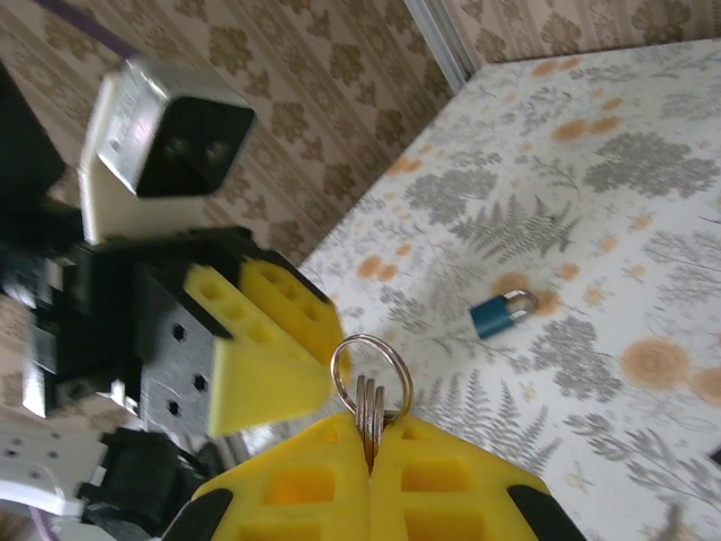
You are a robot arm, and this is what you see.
1. How wide does the blue padlock measure? Tell me briefly.
Close to 3.1 centimeters.
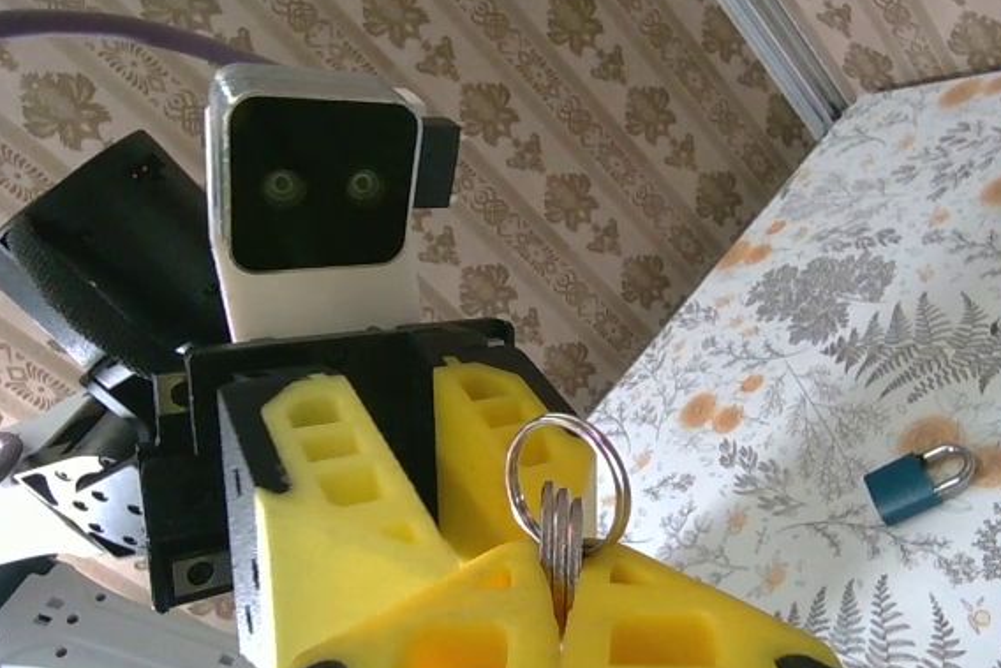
2. How wide does the small blue padlock measure? Tell me briefly.
Close to 3.2 centimeters.
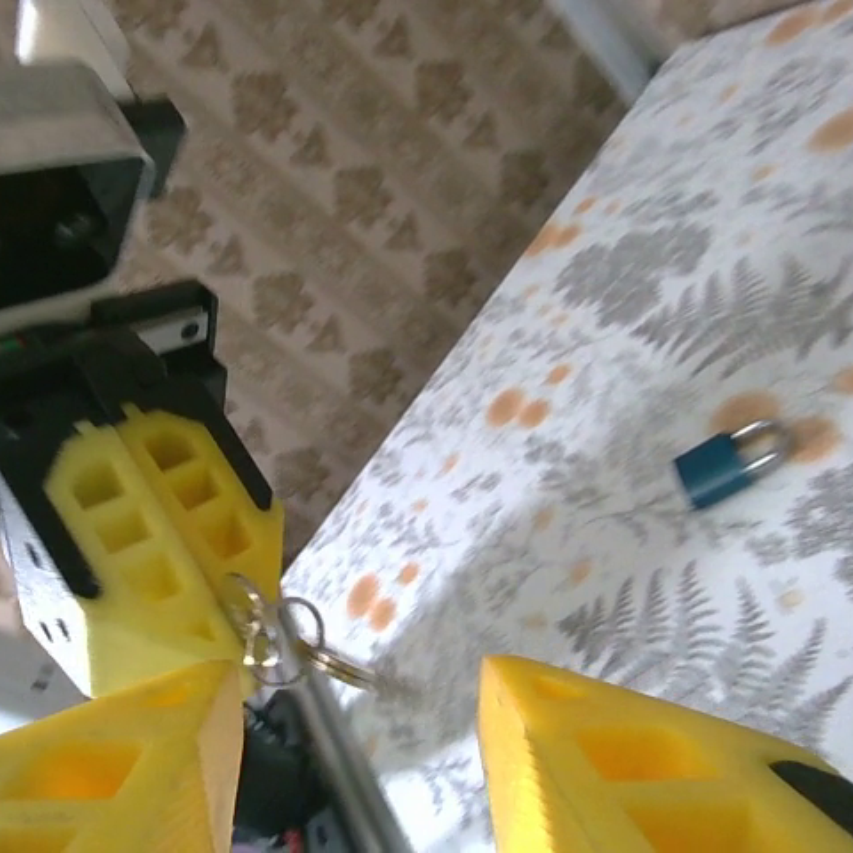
3. How wide does the padlock measure? Tell me briefly.
Close to 3.4 centimeters.
